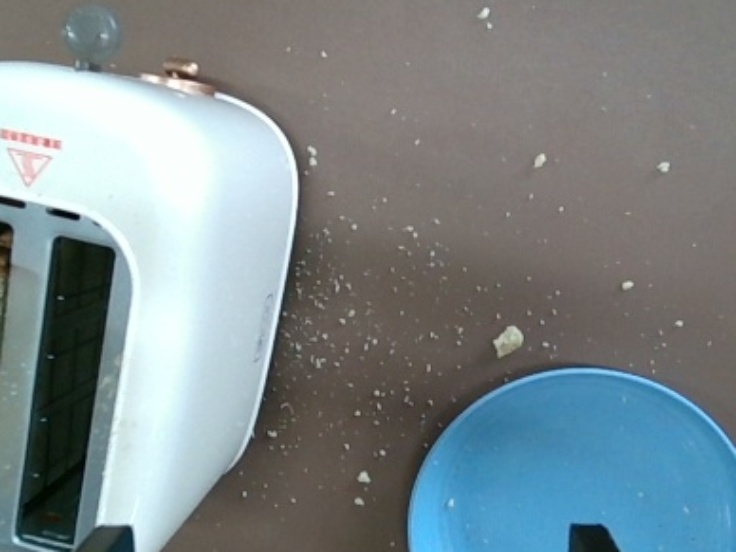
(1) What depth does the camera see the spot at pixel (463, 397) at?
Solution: 435mm, roughly.
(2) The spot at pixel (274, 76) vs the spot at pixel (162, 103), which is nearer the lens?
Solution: The spot at pixel (162, 103) is closer to the camera.
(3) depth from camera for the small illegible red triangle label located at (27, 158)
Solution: I'd say 273mm.
